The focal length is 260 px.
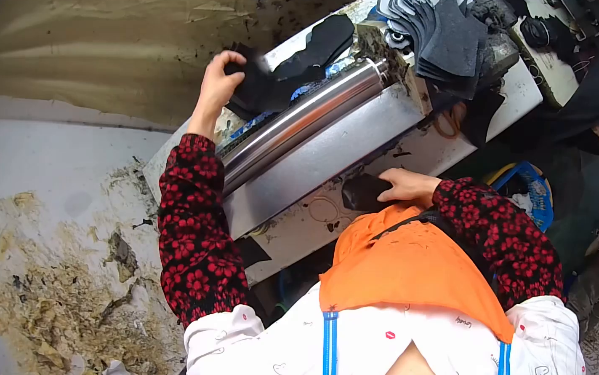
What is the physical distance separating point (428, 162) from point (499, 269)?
359 mm

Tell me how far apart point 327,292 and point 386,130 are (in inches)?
12.30

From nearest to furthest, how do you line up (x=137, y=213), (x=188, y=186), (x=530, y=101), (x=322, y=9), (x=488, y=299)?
(x=488, y=299), (x=188, y=186), (x=530, y=101), (x=137, y=213), (x=322, y=9)

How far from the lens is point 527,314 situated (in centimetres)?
16.5

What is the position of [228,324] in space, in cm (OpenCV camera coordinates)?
(-7.9, 14.1, 23.6)

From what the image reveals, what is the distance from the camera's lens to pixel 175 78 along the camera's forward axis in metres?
0.769

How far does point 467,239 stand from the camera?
1.138ft

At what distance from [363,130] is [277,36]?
2.197ft

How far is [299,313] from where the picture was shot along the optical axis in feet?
0.831

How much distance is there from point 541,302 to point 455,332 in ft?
0.412

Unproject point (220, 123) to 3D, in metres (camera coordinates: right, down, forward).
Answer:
(-0.221, -0.172, 0.675)

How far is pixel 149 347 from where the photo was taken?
507 millimetres

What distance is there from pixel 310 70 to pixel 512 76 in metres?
0.562

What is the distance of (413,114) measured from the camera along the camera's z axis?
16.78 inches

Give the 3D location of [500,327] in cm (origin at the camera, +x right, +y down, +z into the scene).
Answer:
(18.4, 13.7, 16.2)

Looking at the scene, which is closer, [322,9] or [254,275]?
[254,275]

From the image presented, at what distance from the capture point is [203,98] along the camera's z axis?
380 mm

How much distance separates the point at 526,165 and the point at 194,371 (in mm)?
1387

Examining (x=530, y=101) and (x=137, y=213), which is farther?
(x=137, y=213)

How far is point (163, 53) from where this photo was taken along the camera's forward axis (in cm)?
63.1

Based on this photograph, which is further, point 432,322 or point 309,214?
point 309,214

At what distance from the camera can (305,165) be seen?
480 millimetres

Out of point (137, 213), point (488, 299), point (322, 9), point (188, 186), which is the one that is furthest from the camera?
point (322, 9)
